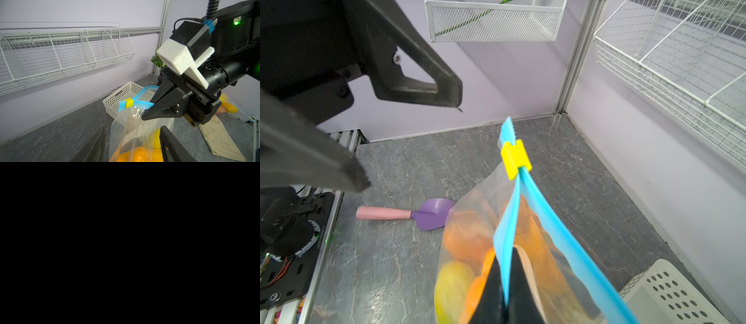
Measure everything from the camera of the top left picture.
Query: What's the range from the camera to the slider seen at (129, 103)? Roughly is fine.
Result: approx. 5 inches
